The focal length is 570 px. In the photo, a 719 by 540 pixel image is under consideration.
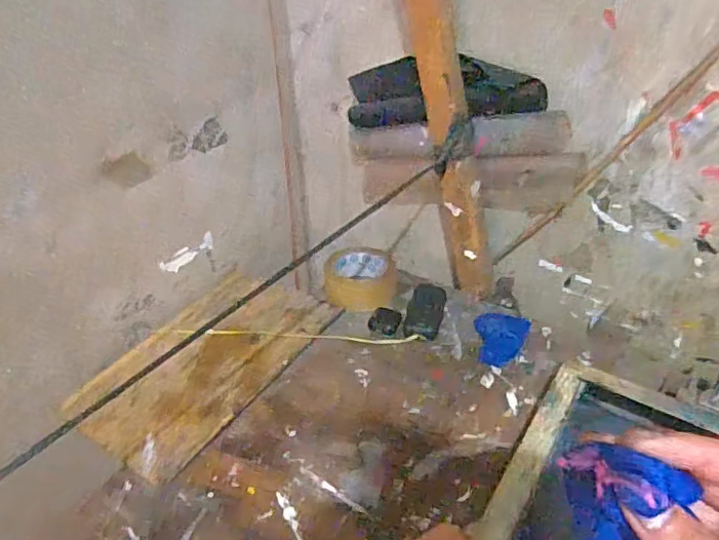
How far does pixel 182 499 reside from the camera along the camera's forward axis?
640 millimetres

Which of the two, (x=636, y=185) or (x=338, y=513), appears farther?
(x=636, y=185)

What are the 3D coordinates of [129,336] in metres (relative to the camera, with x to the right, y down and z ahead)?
(-0.347, 0.100, 0.869)

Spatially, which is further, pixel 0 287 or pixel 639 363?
pixel 639 363

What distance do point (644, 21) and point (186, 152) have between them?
62.6cm

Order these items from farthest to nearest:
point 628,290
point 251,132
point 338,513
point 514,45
point 251,132, point 628,290, point 514,45, point 338,513

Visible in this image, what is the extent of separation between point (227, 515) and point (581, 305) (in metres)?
0.550

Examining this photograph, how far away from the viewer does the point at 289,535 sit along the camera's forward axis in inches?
23.43

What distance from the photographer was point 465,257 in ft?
2.834

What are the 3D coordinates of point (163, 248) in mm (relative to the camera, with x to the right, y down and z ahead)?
(-300, -32, 880)

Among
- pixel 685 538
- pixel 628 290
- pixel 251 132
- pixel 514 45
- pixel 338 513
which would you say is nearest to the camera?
pixel 685 538

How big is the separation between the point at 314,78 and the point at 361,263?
31.1 centimetres

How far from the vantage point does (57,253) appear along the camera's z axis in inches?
29.95

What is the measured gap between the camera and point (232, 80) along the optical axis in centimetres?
88.5

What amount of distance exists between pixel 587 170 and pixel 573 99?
0.093 meters

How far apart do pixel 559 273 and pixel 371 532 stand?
1.458 feet

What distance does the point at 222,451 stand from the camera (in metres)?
0.687

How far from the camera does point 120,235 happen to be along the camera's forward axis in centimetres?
82.4

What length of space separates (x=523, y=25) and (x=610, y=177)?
0.704ft

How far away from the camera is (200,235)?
91.8 centimetres

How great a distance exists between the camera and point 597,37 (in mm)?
653

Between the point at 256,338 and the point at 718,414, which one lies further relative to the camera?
the point at 256,338

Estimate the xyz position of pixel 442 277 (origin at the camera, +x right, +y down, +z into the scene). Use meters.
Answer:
(0.145, 0.013, 1.000)
